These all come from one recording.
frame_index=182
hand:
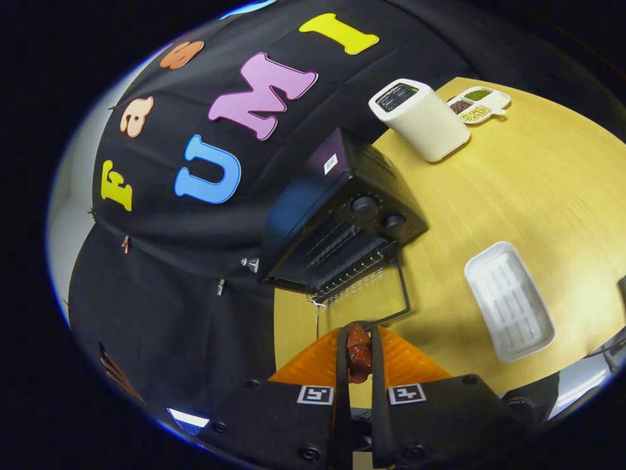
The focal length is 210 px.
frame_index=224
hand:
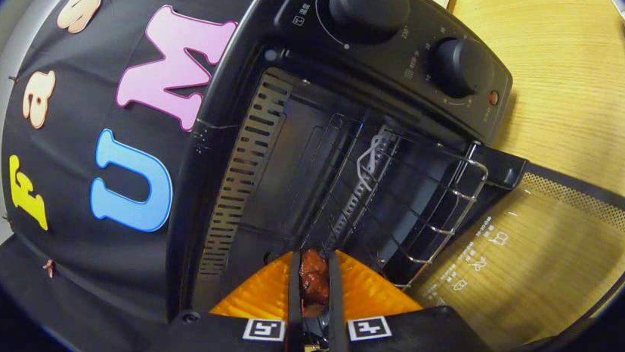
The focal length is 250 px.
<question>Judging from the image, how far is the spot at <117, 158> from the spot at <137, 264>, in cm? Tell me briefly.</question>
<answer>~44.5cm</answer>
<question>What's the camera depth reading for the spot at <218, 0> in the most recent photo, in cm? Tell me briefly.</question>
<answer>Roughly 52.5cm.</answer>
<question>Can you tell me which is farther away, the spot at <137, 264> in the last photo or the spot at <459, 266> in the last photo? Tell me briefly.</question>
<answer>The spot at <137, 264> in the last photo is further away.</answer>
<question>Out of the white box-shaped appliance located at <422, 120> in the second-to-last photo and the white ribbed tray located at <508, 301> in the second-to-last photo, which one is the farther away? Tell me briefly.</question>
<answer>It's the white box-shaped appliance.</answer>
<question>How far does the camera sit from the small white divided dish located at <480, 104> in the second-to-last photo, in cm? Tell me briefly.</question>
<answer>I'd say 28.2cm.</answer>
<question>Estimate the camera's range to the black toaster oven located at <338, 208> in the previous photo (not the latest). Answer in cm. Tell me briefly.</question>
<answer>29.4cm or so.</answer>
